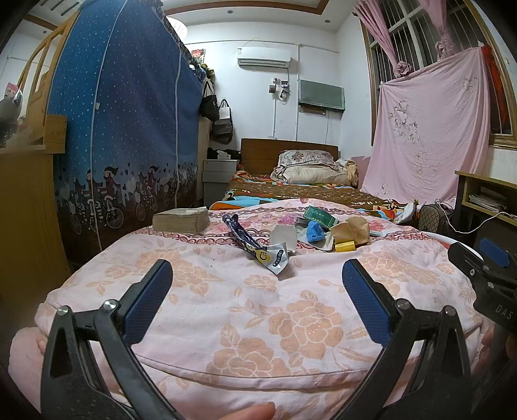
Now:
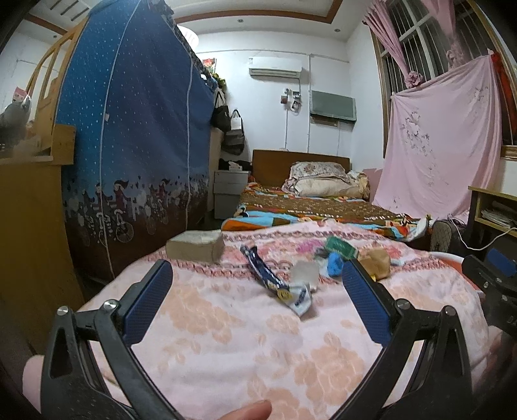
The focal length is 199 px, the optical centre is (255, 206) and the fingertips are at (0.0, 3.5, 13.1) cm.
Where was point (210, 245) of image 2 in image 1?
[194, 216]
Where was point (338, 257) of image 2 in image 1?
[317, 223]
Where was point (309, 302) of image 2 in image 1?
[286, 262]
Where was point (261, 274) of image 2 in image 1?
[241, 238]
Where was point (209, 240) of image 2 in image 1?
[193, 212]
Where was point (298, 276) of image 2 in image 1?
[276, 239]
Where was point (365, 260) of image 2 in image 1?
[343, 225]
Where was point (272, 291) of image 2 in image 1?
[251, 253]
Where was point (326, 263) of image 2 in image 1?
[305, 231]
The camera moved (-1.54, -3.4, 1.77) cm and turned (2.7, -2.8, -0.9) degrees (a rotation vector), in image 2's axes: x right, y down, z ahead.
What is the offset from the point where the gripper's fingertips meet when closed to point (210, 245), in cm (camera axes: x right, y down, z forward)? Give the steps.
In image 1: (194, 216)
Lens distortion: small
Corrected for the turn = (194, 216) rotated by (-2.7, 2.8, 0.9) degrees = (204, 224)
Shift in y = 224 - 245 = -21 px
Pixels from centre = 224 - 206 = 18 px
Depth = (focal length · move down - pixels from centre · move ahead) / shift = (199 · (-3.4) - 18 · 1.77) / (-21) = (-676.6 - 31.86) / (-21) = -708.46 / (-21) = 33.7 cm
Right of the camera ≈ -7.8 cm
Down from the camera ≈ 6.9 cm
Offset = (right, down, depth) - fingertips = (-7.8, 6.9, 33.7) - (0.0, 3.5, 13.1) = (-7.8, 3.4, 20.6) cm
Between the fingers? no
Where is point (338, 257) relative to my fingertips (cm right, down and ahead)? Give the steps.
In image 1: (317, 223)
Lens distortion: too large to triangulate
Depth ≈ 28.4 cm
Right of the camera ≈ 13.0 cm
Down from the camera ≈ 7.9 cm
Offset = (right, down, depth) - fingertips = (13.0, 7.9, 28.4) - (0.0, 3.5, 13.1) = (13.0, 4.4, 15.3) cm
Between the fingers? no
